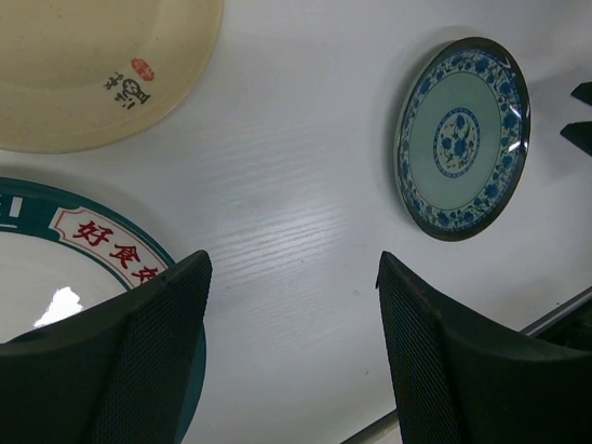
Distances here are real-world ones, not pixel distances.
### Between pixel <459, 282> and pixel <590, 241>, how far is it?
Around 0.230 m

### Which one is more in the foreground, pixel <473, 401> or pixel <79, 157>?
Pixel <473, 401>

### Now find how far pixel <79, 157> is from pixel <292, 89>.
Around 0.119 m

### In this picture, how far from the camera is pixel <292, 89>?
Around 0.246 m

